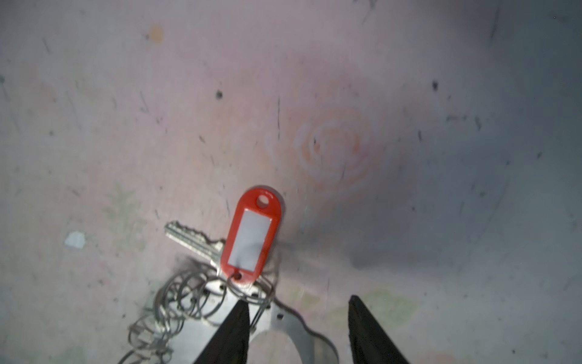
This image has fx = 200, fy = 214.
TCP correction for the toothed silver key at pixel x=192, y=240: Left 0.055 metres; up 0.016 metres
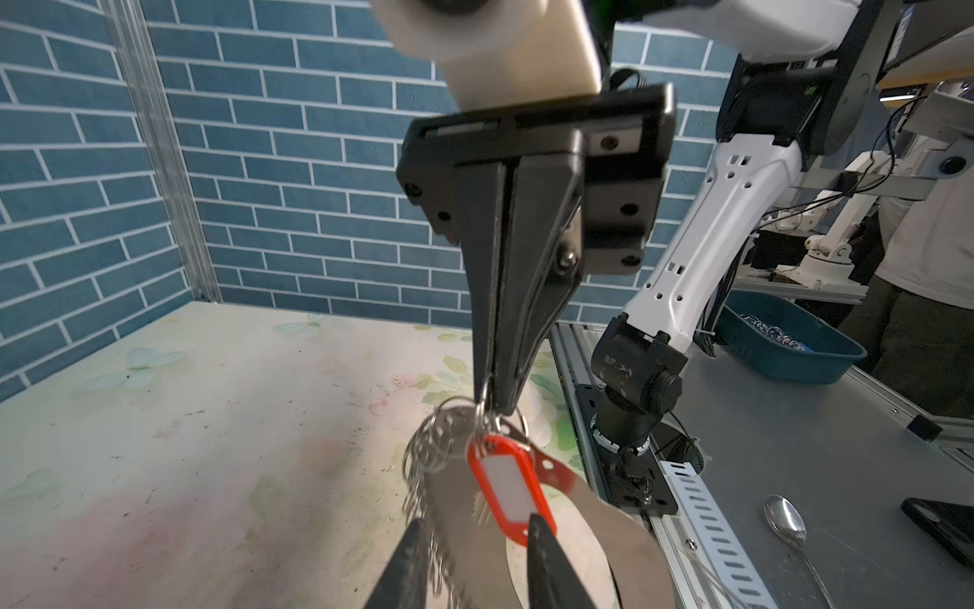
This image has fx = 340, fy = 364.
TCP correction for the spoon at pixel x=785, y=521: Right 0.316 metres; down 0.234 metres
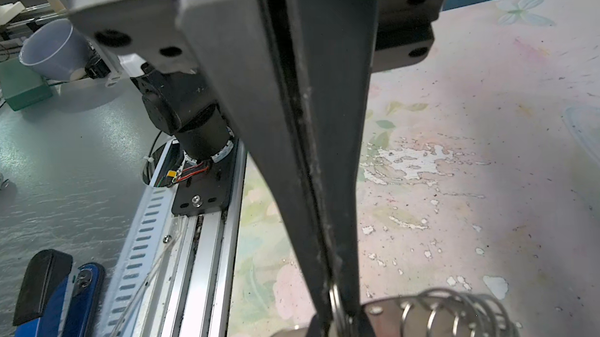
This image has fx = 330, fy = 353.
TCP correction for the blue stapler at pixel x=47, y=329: Left 0.258 metres; down 0.185 metres
